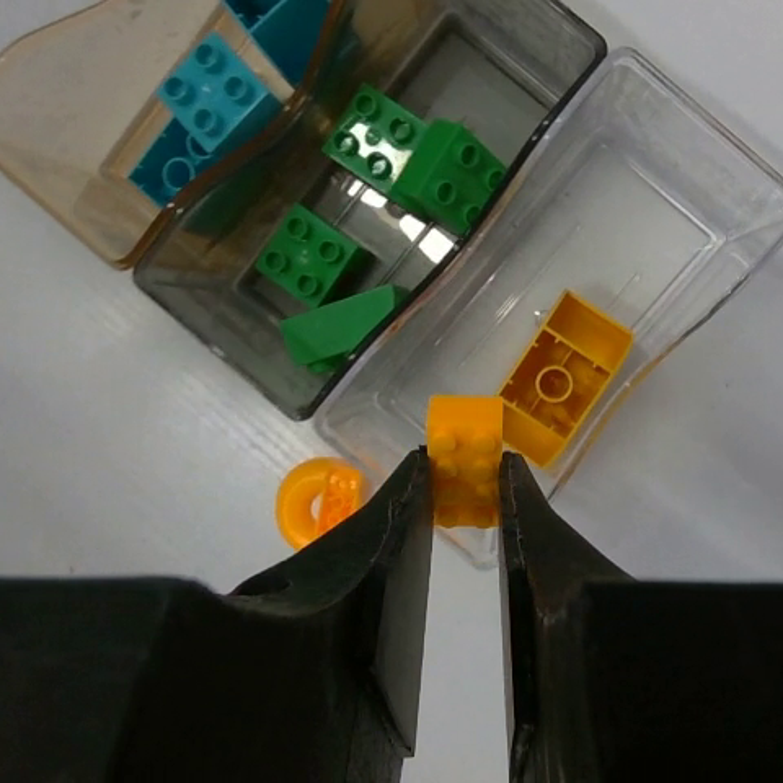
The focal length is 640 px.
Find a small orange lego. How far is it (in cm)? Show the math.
Pixel: (464, 446)
Endpoints: (464, 395), (464, 527)
Size in the image = 527 − 395 = 132 px
True size ≈ 3.0 cm
Depth = focal length × true size ÷ size in the image = 640 × 3.0 ÷ 132 = 14.5 cm
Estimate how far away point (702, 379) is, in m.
0.269
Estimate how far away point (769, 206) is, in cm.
21.2
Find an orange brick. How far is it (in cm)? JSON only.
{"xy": [566, 380], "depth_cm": 23.3}
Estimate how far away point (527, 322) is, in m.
0.273
